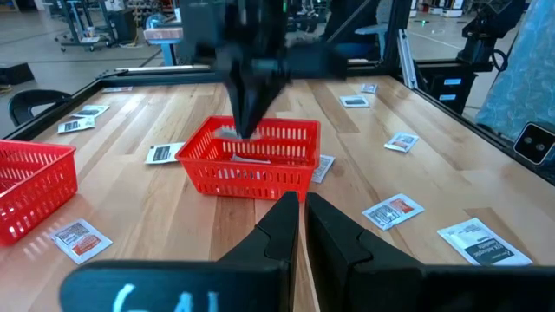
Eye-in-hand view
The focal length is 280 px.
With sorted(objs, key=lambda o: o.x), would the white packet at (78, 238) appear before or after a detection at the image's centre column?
before

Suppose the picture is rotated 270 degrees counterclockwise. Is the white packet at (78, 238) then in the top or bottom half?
top

